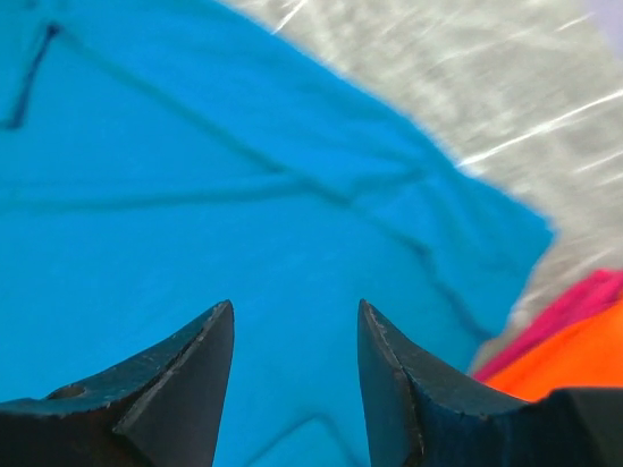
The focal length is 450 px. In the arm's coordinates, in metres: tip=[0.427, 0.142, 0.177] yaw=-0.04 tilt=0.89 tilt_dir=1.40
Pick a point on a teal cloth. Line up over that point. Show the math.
Teal cloth: pixel (185, 167)
Spot straight below the gripper: (266, 285)
Error right in the picture ≈ -0.055 m
Error up in the picture ≈ 0.080 m
Picture right, in the arm's axes = (cos(yaw), sin(yaw)) = (cos(-0.04), sin(-0.04)) = (0.999, -0.040)
Picture up, in the arm's axes = (-sin(yaw), cos(yaw)) = (0.040, 0.999)
Move = error right × picture right + error up × picture up = -0.055 × (0.999, -0.040) + 0.080 × (0.040, 0.999) = (-0.052, 0.082) m
Goal = tip + move = (0.427, 0.142) + (-0.052, 0.082) = (0.375, 0.224) m
Distance to move = √((-0.052)² + 0.082²) = 0.097 m
Lined up already (within 0.02 m)? 0.097 ≥ 0.02, so no
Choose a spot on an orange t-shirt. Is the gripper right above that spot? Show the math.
Orange t-shirt: pixel (612, 348)
Spot straight below the gripper: (266, 285)
Error right in the picture ≈ 0.229 m
Error up in the picture ≈ -0.042 m
Picture right, in the arm's axes = (cos(yaw), sin(yaw)) = (cos(-0.04), sin(-0.04)) = (0.999, -0.040)
Picture up, in the arm's axes = (-sin(yaw), cos(yaw)) = (0.040, 0.999)
Move = error right × picture right + error up × picture up = 0.229 × (0.999, -0.040) + (-0.042) × (0.040, 0.999) = (0.227, -0.051) m
Goal = tip + move = (0.427, 0.142) + (0.227, -0.051) = (0.654, 0.091) m
Distance to move = √(0.227² + (-0.051)²) = 0.233 m
Lined up (within 0.02 m)? 0.233 ≥ 0.02, so no
